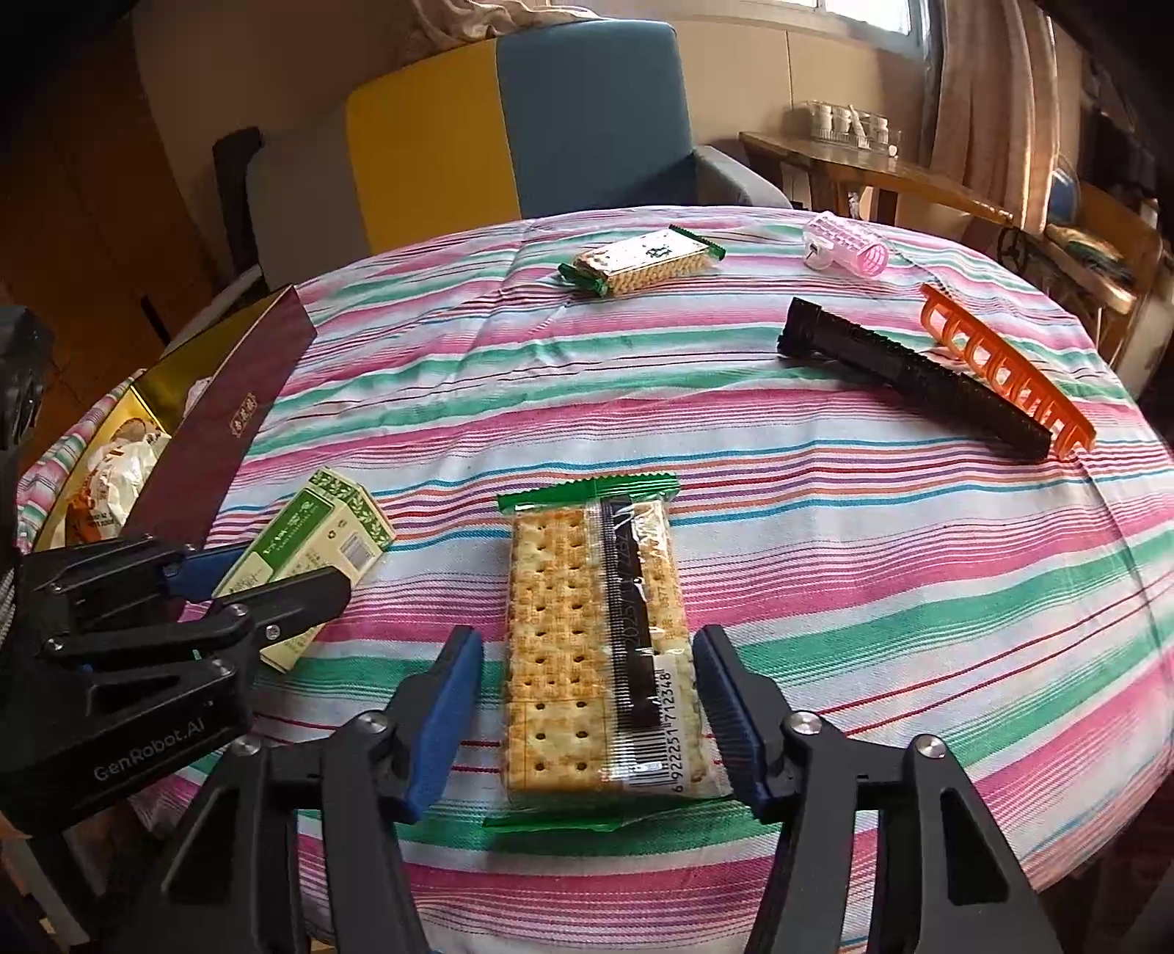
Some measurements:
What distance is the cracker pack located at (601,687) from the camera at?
4.1 inches
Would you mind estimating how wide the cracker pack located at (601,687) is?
1.9 inches
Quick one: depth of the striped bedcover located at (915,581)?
4.7 inches
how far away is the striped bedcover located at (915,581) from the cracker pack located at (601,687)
4.3 inches
